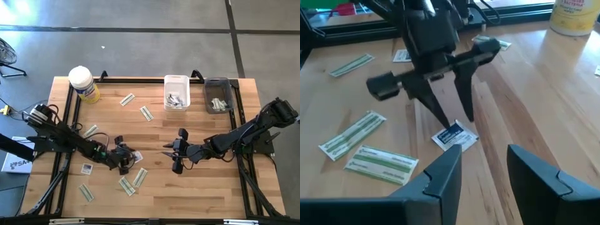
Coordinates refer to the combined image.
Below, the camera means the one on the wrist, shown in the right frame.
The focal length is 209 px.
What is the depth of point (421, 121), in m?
0.323
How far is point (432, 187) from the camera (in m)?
0.062
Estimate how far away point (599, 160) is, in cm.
26.8
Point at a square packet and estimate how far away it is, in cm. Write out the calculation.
Location: (454, 136)
Opposite edges: (443, 150), (465, 127)
Apparent size = sqrt((465 - 443)^2 + (150 - 127)^2) = 32 px
Actual size ≈ 4.8 cm
Distance from the camera = focal length * actual size / apparent size = 209 * 4.8 / 32 = 31.3 cm
